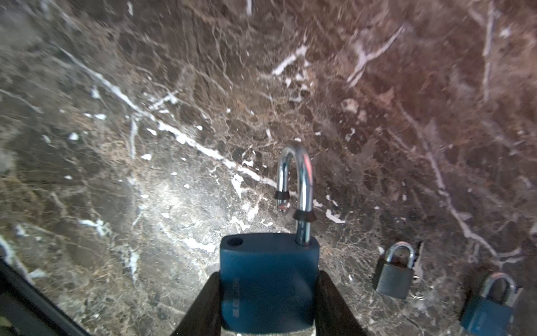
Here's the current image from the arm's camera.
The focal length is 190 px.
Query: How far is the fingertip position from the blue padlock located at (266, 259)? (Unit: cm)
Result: Distance is 2.5 centimeters.
